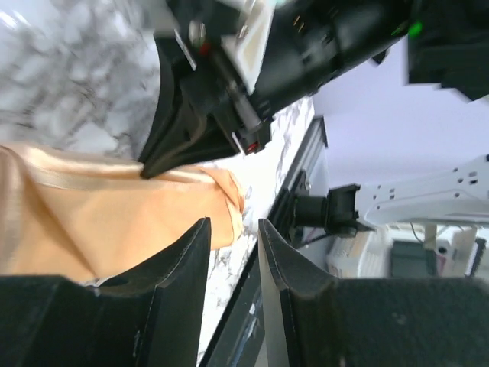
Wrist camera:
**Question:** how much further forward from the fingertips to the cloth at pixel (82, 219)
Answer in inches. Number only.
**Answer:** 1.3

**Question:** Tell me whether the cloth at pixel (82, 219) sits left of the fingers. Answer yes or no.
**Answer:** Yes.

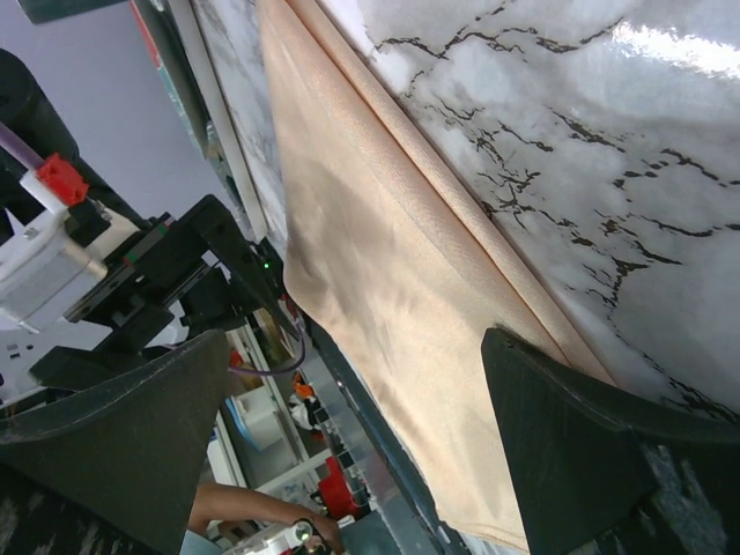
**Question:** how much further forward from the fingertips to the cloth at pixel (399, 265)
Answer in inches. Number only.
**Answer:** 2.0

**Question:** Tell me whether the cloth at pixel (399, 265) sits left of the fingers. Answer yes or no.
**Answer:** No.

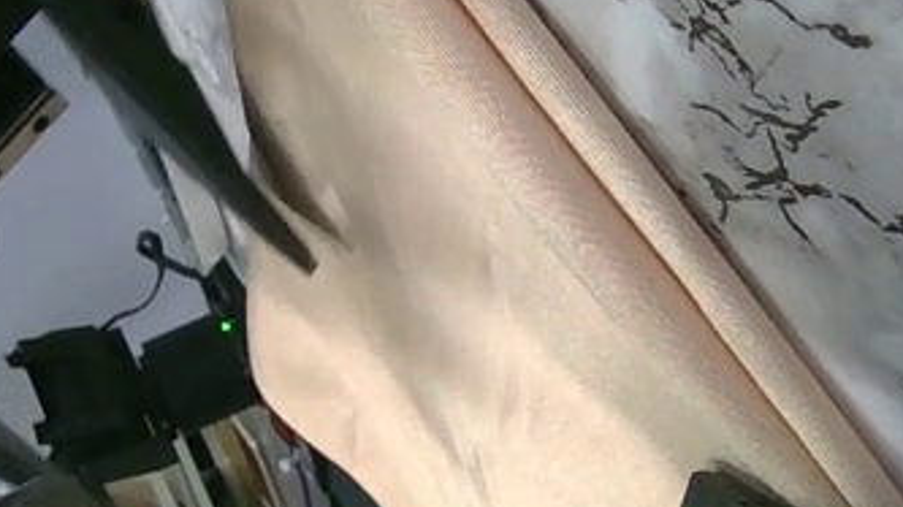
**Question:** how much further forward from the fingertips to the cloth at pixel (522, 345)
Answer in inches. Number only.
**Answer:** 1.7

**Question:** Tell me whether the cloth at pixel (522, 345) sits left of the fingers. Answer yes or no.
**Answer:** No.

